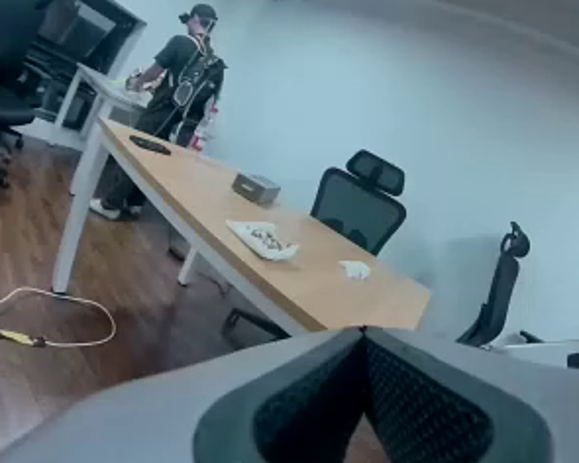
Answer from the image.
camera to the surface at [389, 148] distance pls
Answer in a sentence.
The camera is separated from the surface at [389, 148] by 1.97 metres.
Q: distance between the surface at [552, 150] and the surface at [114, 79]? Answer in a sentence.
Between the surface at [552, 150] and the surface at [114, 79], the distance is 3.80 metres.
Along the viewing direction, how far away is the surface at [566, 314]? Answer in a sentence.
The camera is separated from the surface at [566, 314] by 1.35 metres.
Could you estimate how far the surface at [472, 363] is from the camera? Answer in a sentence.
In camera coordinates, the surface at [472, 363] has a depth of 0.07 metres.
